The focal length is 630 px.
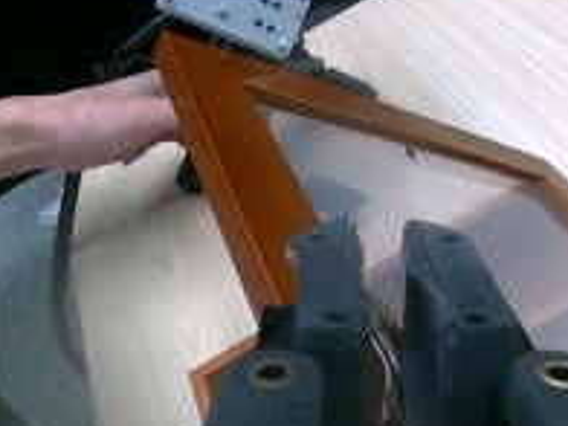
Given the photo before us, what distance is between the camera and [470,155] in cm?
30.6

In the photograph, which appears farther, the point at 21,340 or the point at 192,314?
the point at 21,340

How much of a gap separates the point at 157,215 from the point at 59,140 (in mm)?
110

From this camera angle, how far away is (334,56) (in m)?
0.526

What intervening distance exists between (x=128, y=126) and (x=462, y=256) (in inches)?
12.33

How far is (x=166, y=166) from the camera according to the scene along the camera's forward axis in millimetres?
519

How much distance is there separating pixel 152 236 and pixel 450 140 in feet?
0.817

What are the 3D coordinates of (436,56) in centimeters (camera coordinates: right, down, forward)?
(11.6, -11.8, 47.4)

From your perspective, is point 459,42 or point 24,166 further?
point 459,42

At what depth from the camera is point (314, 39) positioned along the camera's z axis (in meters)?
0.555

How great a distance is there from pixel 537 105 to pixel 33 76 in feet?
1.641

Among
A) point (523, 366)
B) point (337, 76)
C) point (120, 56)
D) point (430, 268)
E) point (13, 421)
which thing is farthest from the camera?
point (13, 421)

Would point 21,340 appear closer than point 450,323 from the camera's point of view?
No

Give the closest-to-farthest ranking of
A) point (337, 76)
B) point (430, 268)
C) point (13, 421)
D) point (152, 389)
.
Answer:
point (430, 268) < point (152, 389) < point (337, 76) < point (13, 421)

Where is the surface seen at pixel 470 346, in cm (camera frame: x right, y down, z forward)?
(2.3, 1.7, 7.7)

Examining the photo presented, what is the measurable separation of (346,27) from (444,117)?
6.24 inches

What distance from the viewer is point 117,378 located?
39.9 centimetres

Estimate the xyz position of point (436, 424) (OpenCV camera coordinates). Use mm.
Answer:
(20, 28, 82)

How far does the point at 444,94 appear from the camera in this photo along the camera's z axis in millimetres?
446

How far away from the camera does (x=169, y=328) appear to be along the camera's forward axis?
0.405 metres

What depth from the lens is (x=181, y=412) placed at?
36.2 centimetres

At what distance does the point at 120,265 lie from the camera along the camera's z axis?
1.524 feet

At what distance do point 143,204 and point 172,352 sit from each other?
146 millimetres
